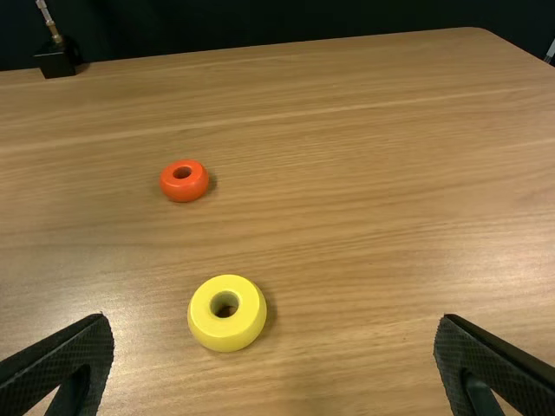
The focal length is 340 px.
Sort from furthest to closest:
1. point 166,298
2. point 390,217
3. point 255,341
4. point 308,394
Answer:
point 390,217 > point 166,298 > point 255,341 > point 308,394

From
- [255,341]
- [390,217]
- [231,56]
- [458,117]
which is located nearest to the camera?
[255,341]

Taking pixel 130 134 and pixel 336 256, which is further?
pixel 130 134

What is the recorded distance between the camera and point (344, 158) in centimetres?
33.9

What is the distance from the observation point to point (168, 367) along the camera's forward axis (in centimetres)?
20.1

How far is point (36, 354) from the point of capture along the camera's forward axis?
68mm

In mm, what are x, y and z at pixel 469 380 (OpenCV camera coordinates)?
(48, 42, 81)

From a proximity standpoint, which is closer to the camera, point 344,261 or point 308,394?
point 308,394

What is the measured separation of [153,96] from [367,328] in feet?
1.30

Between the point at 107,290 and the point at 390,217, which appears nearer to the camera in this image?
the point at 107,290

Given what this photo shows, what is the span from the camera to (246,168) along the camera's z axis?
33.2 centimetres

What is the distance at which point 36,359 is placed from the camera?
2.62 inches

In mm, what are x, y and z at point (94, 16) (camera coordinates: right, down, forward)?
(-324, -353, 605)

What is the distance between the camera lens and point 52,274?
0.830ft

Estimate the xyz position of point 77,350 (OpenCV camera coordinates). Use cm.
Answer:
(-4.6, 3.4, 7.9)

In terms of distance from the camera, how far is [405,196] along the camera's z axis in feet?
0.97

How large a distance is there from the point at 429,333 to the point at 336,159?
185mm

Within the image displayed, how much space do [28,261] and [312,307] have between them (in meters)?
0.22

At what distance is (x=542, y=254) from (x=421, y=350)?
0.13m

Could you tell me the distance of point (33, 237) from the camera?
0.28 m

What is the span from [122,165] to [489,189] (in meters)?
0.35

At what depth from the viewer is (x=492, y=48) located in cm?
52.2

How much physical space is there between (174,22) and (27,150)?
38.9 centimetres
